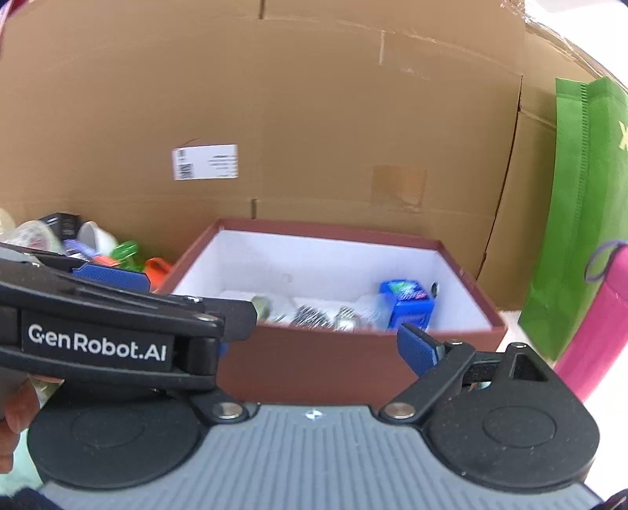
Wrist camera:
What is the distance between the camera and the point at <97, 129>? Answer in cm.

24.9

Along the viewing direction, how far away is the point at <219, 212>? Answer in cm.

31.1

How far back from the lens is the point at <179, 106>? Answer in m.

0.250

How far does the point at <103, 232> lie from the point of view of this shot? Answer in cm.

30.1

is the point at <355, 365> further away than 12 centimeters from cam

Yes

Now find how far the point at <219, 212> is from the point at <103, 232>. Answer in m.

0.169

